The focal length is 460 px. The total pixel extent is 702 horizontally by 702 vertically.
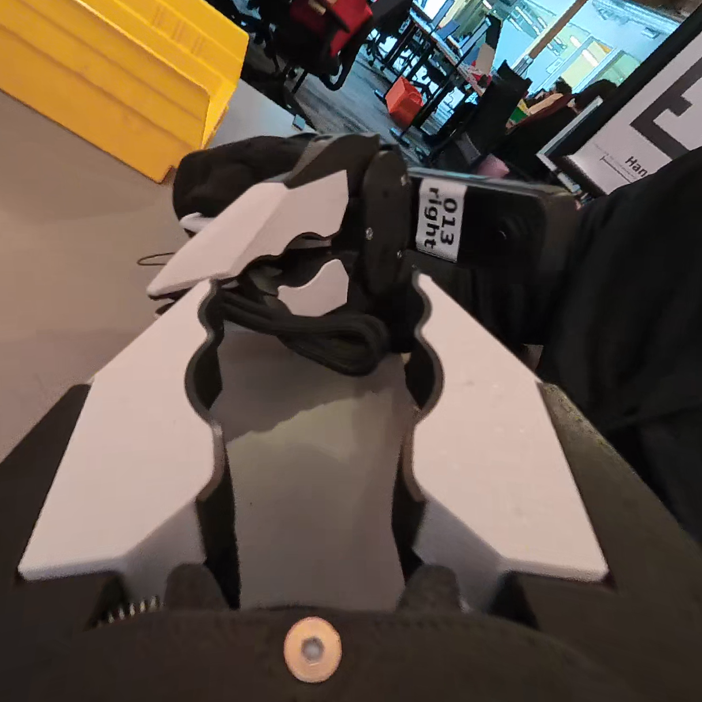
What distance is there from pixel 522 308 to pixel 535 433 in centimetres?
43.2

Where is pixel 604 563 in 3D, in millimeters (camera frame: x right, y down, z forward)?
(33, 28, 65)

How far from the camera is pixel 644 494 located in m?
0.075

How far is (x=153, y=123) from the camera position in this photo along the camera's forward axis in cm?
35.6

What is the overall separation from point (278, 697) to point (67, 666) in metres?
0.022

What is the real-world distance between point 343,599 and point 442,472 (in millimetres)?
244

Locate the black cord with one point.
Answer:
(319, 328)

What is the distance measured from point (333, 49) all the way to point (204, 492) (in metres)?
2.628

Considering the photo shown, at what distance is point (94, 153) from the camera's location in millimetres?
369

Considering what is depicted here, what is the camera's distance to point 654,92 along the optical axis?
623 millimetres

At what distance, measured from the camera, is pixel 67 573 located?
0.059 meters

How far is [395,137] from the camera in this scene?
430.0 centimetres

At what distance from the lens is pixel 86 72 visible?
326 millimetres

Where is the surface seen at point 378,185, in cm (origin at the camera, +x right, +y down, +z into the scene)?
(1.2, -8.0, 22.0)

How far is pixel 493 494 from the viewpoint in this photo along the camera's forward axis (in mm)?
73
